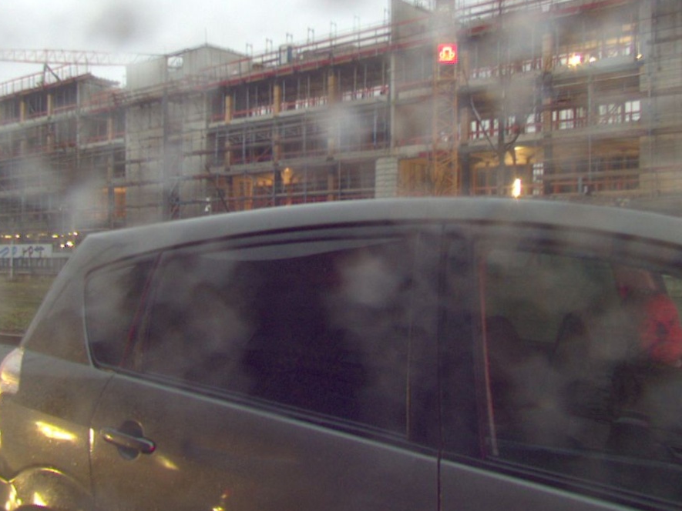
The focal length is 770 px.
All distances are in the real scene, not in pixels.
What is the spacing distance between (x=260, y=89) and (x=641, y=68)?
30402 millimetres

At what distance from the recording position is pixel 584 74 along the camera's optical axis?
46078mm

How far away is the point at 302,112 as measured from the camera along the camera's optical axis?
58.4 meters

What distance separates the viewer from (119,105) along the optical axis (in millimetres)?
71827

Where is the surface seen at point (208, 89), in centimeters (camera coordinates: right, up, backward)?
(-1123, 1362, -6380)

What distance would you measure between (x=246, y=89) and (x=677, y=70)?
32.2 metres

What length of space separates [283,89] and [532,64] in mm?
54547

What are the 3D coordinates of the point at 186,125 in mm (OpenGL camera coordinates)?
(-13585, 11107, -66106)

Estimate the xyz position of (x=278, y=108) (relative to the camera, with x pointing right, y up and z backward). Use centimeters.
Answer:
(-500, 1129, -6017)

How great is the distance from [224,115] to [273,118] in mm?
8210

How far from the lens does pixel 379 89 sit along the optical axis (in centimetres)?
6595

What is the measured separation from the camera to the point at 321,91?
209 feet

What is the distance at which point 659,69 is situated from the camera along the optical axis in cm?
4362

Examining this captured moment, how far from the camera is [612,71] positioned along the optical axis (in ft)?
148

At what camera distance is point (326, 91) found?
210 ft

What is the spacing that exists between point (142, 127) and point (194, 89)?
8608 millimetres

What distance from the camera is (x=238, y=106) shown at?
68027mm
